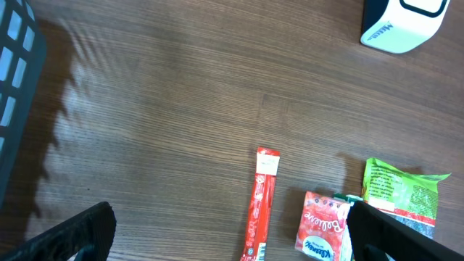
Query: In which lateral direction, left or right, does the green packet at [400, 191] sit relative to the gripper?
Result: right
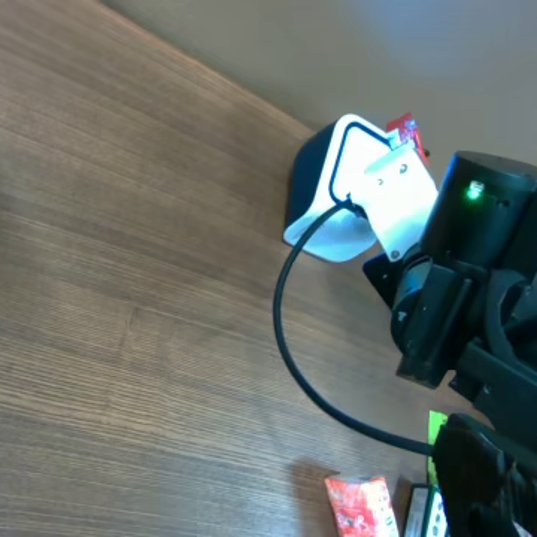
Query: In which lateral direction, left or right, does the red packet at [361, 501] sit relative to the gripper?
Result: right
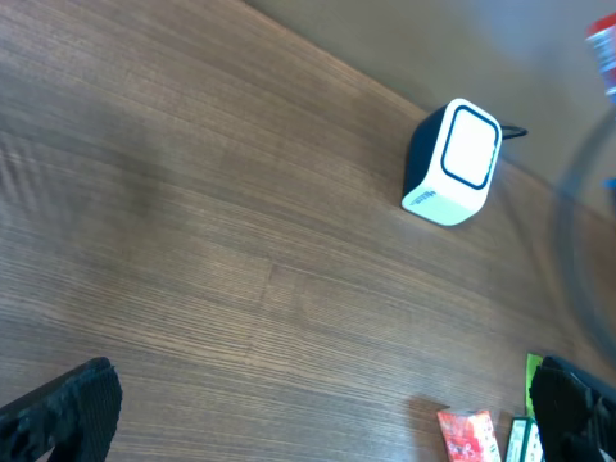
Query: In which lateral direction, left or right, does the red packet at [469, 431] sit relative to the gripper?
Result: right
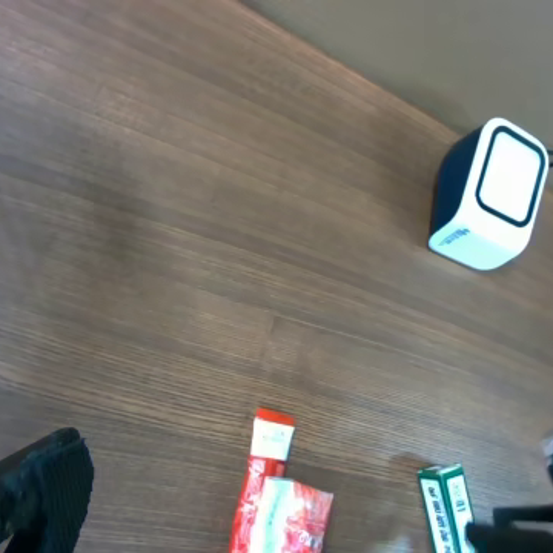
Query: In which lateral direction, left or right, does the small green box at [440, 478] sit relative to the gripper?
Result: right
